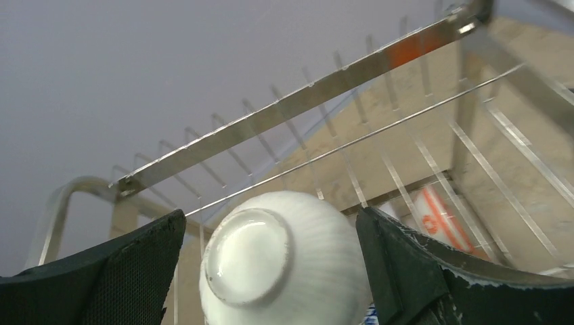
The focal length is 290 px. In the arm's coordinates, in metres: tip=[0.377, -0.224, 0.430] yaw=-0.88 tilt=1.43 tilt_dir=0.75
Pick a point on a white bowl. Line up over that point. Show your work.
White bowl: at (283, 272)
Where the gripper would land: (289, 226)
Offset right in the image ≈ -0.003 m
Offset up in the image ≈ -0.024 m
Image right, in the arm's axes = (cos(yaw), sin(yaw)) = (cos(-0.88), sin(-0.88)) = (0.637, -0.771)
Image up, in the arm's axes = (-sin(yaw), cos(yaw)) = (0.771, 0.637)
Move = offset right × image right + offset up × image up = -0.003 × (0.637, -0.771) + (-0.024) × (0.771, 0.637) = (-0.020, -0.013) m
Goal = tip + move = (0.377, -0.224) + (-0.020, -0.013) = (0.357, -0.237) m
Distance to move = √((-0.020)² + (-0.013)²) = 0.024 m
Lined up already (within 0.02 m)? 0.024 ≥ 0.02, so no
